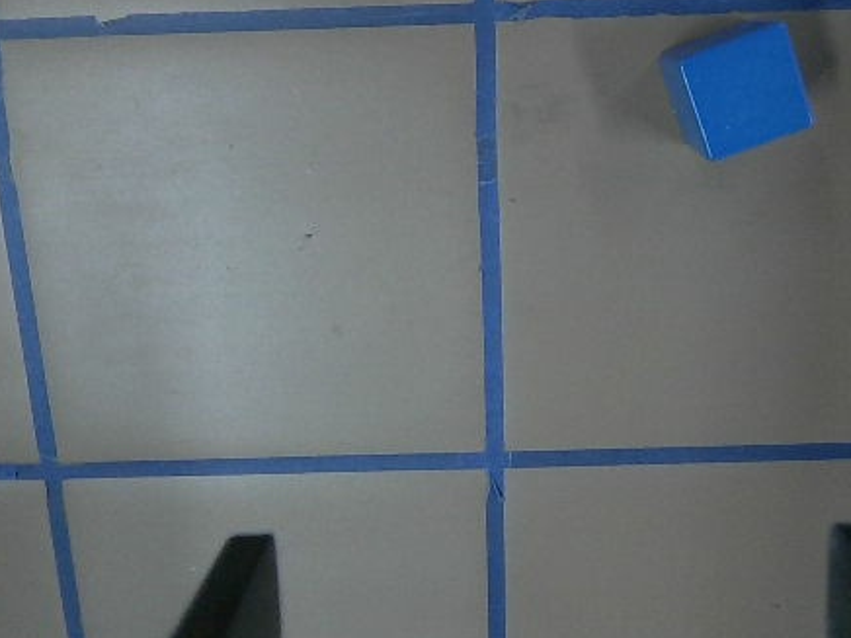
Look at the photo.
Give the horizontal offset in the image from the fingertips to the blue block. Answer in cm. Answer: Right by 9.9 cm
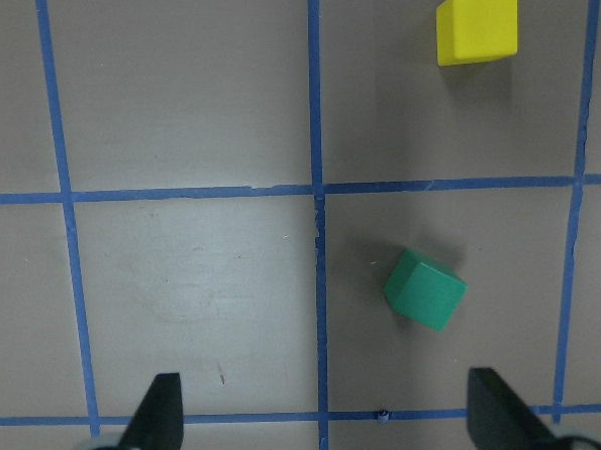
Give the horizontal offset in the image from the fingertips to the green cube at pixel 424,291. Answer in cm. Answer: Right by 10.7 cm
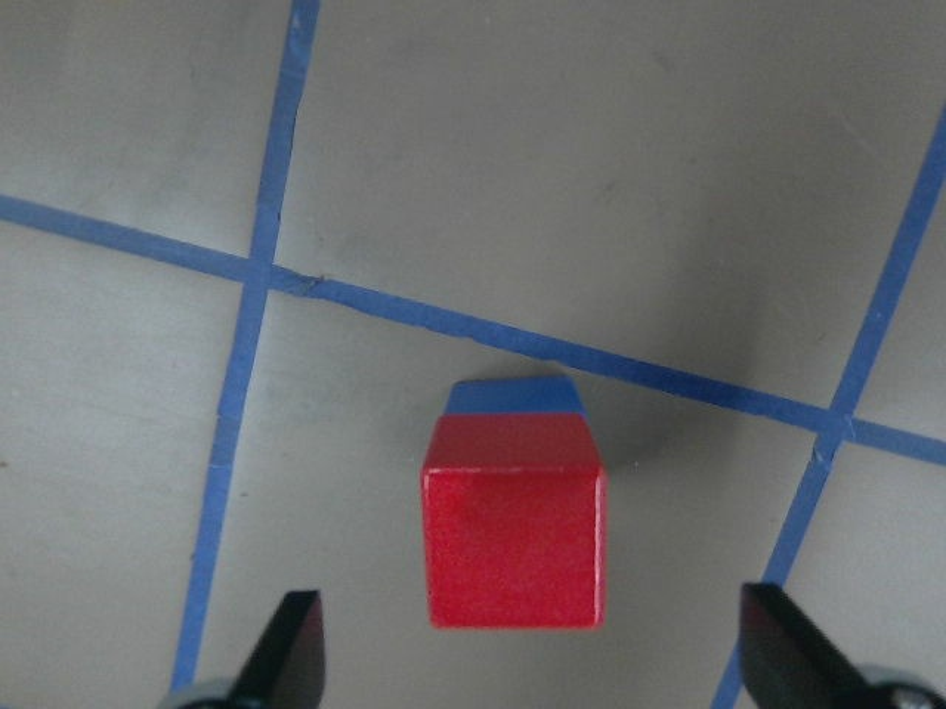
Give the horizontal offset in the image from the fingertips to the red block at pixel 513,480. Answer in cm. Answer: Left by 0.2 cm
